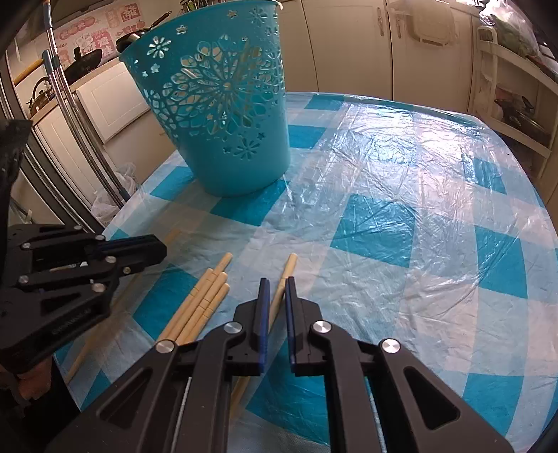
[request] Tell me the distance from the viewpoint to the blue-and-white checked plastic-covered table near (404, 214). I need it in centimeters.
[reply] 14.7 cm
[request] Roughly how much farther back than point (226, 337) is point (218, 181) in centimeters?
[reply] 11.5 cm
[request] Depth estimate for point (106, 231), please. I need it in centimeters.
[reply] 21.2 cm
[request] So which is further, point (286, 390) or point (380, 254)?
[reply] point (380, 254)
